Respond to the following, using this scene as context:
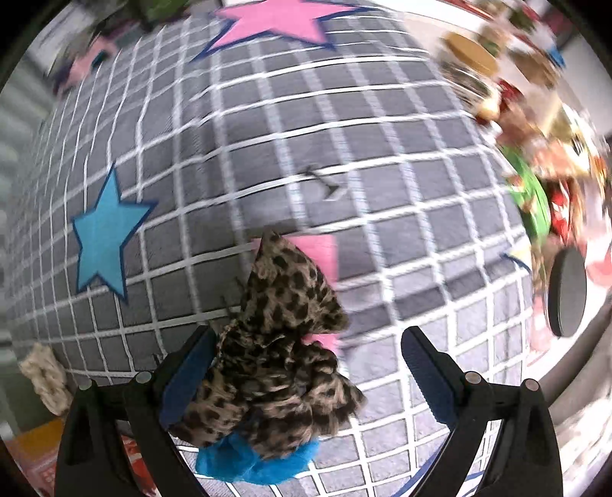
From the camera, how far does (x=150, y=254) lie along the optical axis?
0.460ft

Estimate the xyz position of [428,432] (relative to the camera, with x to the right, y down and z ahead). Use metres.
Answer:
(0.095, 0.135, 0.131)

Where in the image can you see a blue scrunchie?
(252,459)

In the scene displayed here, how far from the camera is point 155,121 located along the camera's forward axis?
148mm

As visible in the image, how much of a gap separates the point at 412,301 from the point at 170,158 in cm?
20.0

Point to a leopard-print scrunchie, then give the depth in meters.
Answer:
(275,344), 0.103 meters

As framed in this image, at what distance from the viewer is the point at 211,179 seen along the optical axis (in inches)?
5.70

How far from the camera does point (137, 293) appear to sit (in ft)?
0.452

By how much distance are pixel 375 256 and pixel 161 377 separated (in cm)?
12.8

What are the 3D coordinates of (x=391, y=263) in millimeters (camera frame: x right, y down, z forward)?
(52, 2, 141)

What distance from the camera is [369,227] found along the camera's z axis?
143 mm

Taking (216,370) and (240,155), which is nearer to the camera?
(216,370)

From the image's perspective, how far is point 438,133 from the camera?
0.475 feet

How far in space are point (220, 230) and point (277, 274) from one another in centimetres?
6.0

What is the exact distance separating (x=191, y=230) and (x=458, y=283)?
7.22 inches

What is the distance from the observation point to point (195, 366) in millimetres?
82

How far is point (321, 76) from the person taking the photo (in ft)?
0.497

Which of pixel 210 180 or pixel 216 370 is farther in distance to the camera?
pixel 210 180
